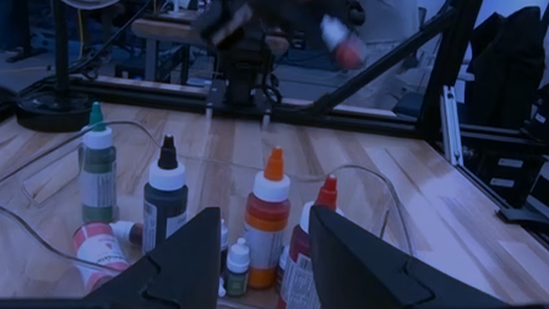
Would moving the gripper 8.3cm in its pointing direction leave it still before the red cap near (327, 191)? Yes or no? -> yes
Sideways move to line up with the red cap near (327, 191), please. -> 5.3cm to the right
